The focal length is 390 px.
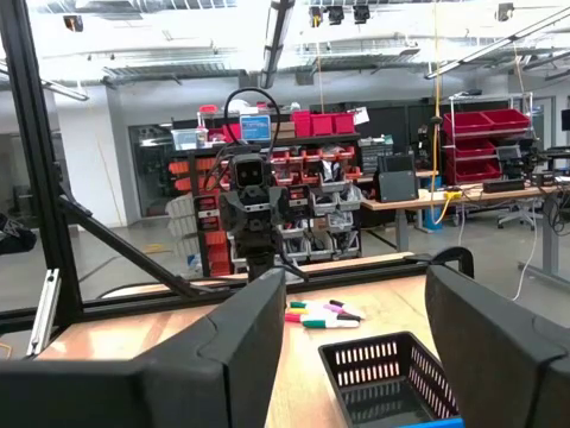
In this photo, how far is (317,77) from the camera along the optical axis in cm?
510.4

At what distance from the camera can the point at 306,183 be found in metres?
2.357

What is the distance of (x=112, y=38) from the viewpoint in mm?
4221

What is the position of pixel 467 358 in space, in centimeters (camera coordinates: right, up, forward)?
(3.9, -3.1, 7.9)

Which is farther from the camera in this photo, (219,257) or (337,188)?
(219,257)

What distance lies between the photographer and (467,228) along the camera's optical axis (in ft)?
14.202

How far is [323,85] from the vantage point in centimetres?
509.1

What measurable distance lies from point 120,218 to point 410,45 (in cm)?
436.6

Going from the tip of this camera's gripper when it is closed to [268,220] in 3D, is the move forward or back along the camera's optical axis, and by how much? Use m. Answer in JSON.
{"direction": "forward", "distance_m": 0.501}

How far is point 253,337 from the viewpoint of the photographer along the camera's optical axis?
0.071m

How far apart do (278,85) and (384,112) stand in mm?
1446

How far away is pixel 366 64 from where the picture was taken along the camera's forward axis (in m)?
4.981

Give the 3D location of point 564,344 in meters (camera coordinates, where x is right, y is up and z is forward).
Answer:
(0.045, -0.021, 0.058)

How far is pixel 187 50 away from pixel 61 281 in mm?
4570

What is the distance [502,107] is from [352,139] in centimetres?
382.1

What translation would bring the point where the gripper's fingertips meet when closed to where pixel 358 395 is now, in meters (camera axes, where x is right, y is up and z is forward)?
(0.062, -0.181, 0.310)

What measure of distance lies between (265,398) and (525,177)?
294.4 centimetres

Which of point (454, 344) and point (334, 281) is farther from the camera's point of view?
point (334, 281)

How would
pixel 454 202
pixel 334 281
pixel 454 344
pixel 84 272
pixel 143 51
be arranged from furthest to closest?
pixel 143 51 → pixel 84 272 → pixel 454 202 → pixel 334 281 → pixel 454 344

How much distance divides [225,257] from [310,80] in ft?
10.729

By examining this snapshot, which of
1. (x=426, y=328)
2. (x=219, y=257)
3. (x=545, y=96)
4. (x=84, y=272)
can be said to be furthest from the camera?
(x=545, y=96)

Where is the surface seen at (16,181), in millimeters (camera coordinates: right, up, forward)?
(-3331, 405, 5025)

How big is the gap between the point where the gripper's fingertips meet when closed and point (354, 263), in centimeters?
77.7

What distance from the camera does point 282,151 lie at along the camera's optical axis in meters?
2.323

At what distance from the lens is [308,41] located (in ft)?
14.508

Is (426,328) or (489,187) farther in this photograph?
(489,187)

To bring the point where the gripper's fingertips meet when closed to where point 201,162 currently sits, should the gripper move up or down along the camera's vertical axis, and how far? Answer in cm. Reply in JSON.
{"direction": "up", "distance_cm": 36.9}
